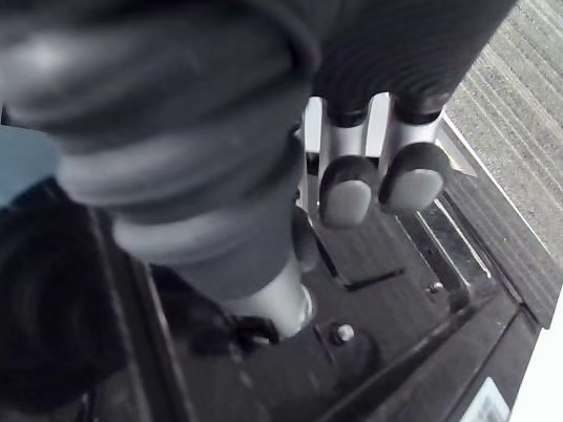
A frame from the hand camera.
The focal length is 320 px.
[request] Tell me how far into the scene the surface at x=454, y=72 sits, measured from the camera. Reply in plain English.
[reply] The camera's distance to the surface at x=454, y=72 comes out to 3.0 inches.
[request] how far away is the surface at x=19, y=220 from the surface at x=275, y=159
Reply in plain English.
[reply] The distance of the surface at x=275, y=159 from the surface at x=19, y=220 is about 4.5 inches.
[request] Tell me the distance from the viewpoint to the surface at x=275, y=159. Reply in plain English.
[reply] The scene depth at the surface at x=275, y=159 is 2.4 inches.
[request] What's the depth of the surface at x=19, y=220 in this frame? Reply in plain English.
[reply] The distance between the lens and the surface at x=19, y=220 is 4.6 inches.
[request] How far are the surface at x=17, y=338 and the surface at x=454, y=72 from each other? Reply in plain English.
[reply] The distance of the surface at x=17, y=338 from the surface at x=454, y=72 is about 6.6 inches.
